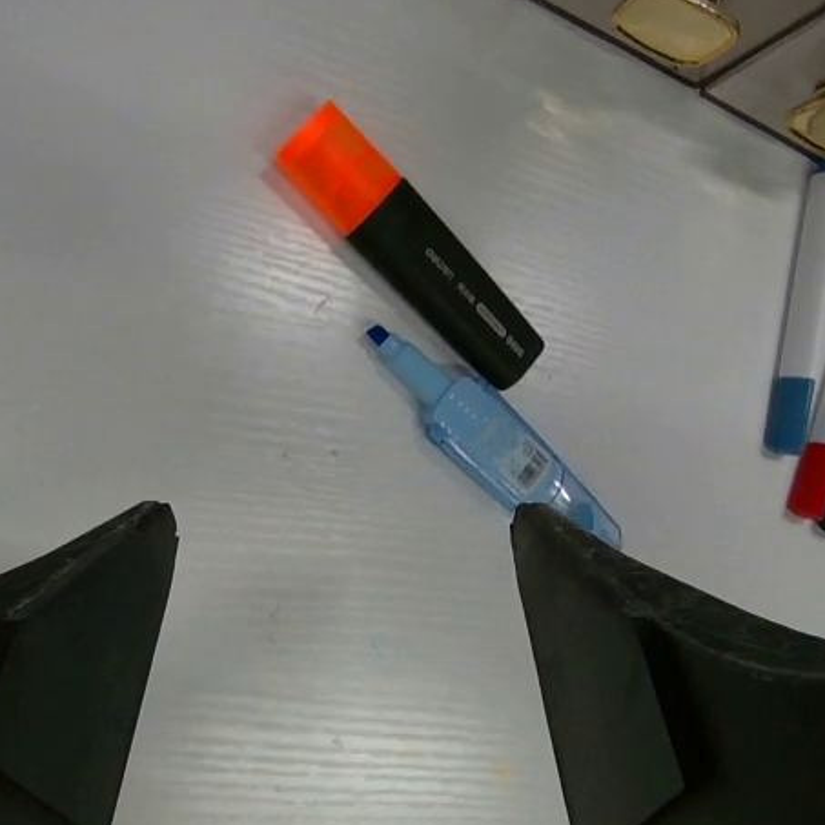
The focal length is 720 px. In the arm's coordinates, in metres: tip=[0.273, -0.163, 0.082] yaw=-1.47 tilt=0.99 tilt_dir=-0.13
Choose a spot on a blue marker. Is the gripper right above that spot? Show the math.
Blue marker: pixel (501, 437)
Spot straight below the gripper: (271, 505)
Gap right in the image ≈ 0.072 m
Gap up in the image ≈ 0.021 m
Image right, in the arm's axes = (cos(yaw), sin(yaw)) = (cos(-1.47), sin(-1.47)) = (0.101, -0.995)
Image up, in the arm's axes = (-sin(yaw), cos(yaw)) = (0.995, 0.101)
Move = gap right · image right + gap up · image up = 0.072 · (0.101, -0.995) + 0.021 · (0.995, 0.101) = (0.028, -0.070) m
New position = tip + move = (0.273, -0.163) + (0.028, -0.070) = (0.301, -0.233) m
Distance to move = √(0.028² + (-0.070)²) = 0.075 m
Lined up (within 0.02 m)? 0.075 ≥ 0.02, so no
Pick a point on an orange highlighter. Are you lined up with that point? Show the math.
Orange highlighter: pixel (410, 246)
Spot straight below the gripper: (271, 505)
Gap right in the image ≈ 0.039 m
Gap up in the image ≈ 0.078 m
Image right, in the arm's axes = (cos(yaw), sin(yaw)) = (cos(-1.47), sin(-1.47)) = (0.101, -0.995)
Image up, in the arm's axes = (-sin(yaw), cos(yaw)) = (0.995, 0.101)
Move = gap right · image right + gap up · image up = 0.039 · (0.101, -0.995) + 0.078 · (0.995, 0.101) = (0.082, -0.031) m
New position = tip + move = (0.273, -0.163) + (0.082, -0.031) = (0.355, -0.194) m
Distance to move = √(0.082² + (-0.031)²) = 0.088 m
Lined up (within 0.02 m)? 0.088 ≥ 0.02, so no
